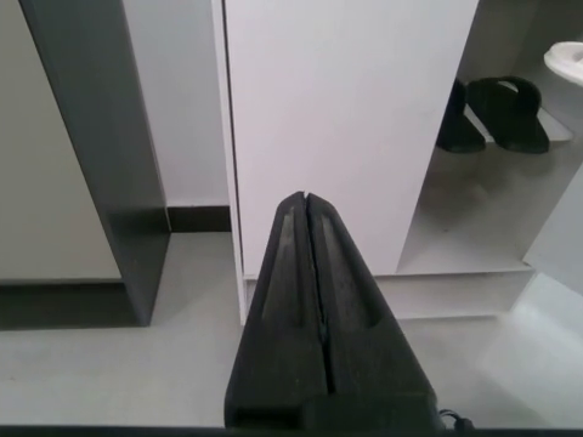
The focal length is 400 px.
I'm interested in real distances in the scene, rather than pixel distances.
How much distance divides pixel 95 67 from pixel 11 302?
17.56 inches

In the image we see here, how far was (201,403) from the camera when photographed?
581mm

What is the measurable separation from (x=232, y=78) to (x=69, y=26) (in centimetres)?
19.4

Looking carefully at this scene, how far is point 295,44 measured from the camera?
382 mm

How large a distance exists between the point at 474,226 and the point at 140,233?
22.61 inches

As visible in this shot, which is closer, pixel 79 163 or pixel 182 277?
pixel 79 163

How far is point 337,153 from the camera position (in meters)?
0.465

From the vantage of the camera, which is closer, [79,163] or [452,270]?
[79,163]

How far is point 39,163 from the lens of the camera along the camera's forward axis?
1.466 feet

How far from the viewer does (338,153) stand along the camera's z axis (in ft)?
1.527

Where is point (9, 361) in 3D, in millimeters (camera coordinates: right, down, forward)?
(-459, 232, 614)

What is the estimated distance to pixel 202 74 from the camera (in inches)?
25.49

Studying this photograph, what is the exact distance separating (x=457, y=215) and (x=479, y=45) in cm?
28.2

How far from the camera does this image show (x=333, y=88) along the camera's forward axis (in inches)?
16.24

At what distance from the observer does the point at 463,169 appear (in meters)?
0.798

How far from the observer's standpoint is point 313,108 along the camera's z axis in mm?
426

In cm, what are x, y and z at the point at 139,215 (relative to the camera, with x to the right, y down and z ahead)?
(-25.4, -0.5, 64.8)

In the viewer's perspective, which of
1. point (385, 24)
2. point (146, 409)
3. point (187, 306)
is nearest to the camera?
point (385, 24)

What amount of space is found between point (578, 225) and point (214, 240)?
0.627 meters

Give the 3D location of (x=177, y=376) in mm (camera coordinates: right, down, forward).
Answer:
(-179, 250, 611)

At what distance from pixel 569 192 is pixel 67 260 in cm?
70.7

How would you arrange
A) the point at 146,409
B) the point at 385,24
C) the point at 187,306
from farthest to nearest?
the point at 187,306, the point at 146,409, the point at 385,24

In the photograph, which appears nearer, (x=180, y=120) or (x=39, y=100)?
(x=39, y=100)
